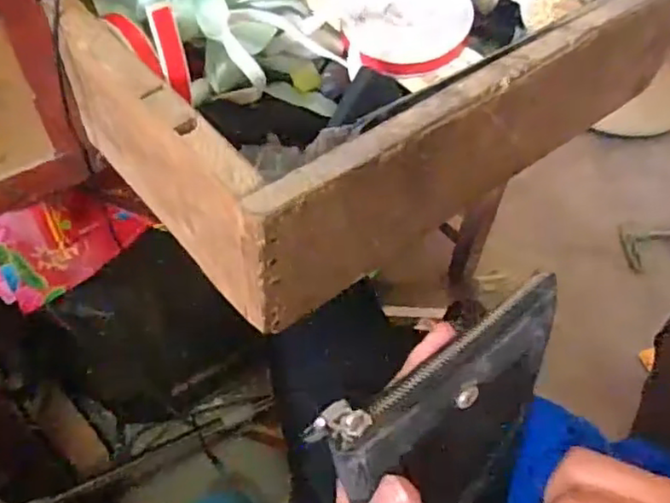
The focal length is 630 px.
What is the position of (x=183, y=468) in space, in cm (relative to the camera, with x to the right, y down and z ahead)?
(-22.6, 32.3, 92.8)

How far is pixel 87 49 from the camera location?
0.368m

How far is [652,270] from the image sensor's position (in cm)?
129.5

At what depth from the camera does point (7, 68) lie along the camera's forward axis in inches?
15.88

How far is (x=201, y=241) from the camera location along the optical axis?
0.379 m

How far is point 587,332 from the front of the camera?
4.249ft

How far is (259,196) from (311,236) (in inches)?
1.62

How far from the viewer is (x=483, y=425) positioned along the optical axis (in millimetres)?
278

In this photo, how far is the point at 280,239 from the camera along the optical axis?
0.315 m

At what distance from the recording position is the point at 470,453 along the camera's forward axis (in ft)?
0.892

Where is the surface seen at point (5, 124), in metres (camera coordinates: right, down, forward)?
(-0.222, -0.085, 0.428)

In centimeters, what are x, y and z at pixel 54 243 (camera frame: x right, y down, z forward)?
(-28.5, -0.7, 64.3)

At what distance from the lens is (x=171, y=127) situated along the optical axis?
327 millimetres
